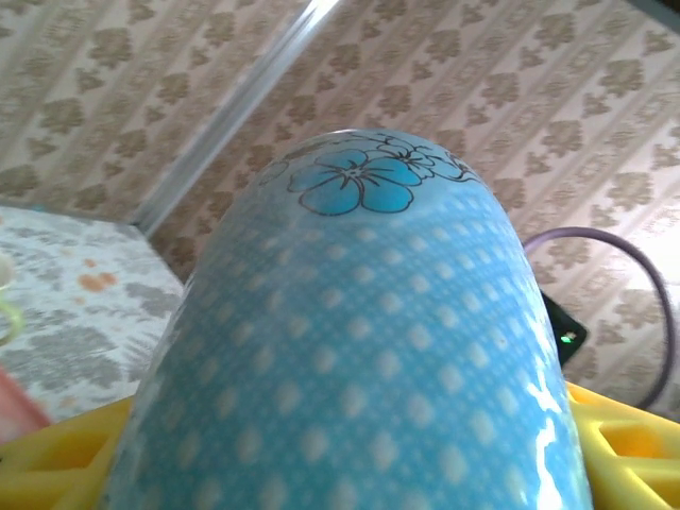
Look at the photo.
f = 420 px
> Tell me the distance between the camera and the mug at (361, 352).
54 mm.
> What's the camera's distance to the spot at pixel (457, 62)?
779 mm.
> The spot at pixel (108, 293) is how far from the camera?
658 mm.
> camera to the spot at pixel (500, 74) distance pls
756 mm.
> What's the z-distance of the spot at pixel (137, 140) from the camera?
785 mm.
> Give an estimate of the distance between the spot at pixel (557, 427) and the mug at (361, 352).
30 mm.
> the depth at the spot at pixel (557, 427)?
57 mm.
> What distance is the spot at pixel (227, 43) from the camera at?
771 mm.
